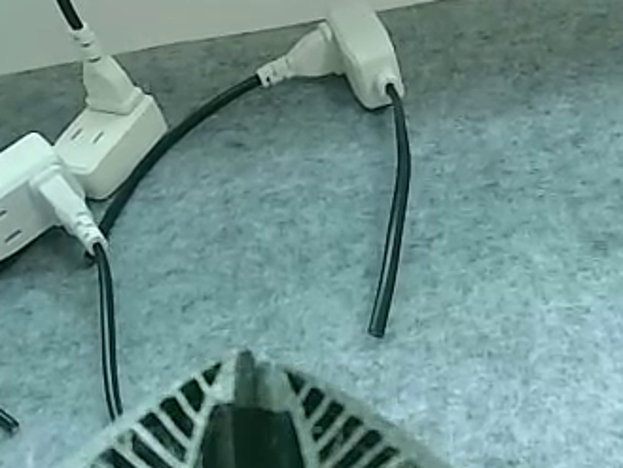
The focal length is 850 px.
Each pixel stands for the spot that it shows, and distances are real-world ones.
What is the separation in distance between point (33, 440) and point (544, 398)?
0.496ft

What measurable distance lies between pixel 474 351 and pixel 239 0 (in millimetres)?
249

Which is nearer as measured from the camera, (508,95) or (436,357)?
(436,357)

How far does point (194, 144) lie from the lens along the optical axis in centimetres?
37.1

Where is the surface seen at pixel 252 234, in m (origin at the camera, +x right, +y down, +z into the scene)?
(-0.022, 0.000, 0.318)

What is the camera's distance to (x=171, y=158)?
0.37 meters

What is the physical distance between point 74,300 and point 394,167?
130mm

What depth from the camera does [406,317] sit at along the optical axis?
0.895 feet

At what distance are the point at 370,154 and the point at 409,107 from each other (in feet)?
0.12

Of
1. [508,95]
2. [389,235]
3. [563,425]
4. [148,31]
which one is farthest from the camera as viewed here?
[148,31]

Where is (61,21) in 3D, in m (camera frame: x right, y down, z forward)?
(-0.126, -0.107, 0.432)

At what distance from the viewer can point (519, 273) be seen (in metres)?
0.28

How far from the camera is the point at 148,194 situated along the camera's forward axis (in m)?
0.35

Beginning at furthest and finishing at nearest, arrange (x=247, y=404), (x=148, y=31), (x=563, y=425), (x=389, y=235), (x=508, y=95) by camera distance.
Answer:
(x=148, y=31)
(x=508, y=95)
(x=389, y=235)
(x=563, y=425)
(x=247, y=404)

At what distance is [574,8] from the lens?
40.9 cm

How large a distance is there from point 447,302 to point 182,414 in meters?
0.17

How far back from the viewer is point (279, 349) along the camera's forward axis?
272 mm

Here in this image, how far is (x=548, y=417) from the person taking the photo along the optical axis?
0.24 m

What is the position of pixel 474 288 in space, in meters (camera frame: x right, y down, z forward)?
(0.053, 0.018, 0.277)

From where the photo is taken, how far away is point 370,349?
26.5 cm

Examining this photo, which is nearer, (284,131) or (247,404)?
(247,404)

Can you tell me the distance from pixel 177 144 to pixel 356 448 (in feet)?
0.93

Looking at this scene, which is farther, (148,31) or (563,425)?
(148,31)
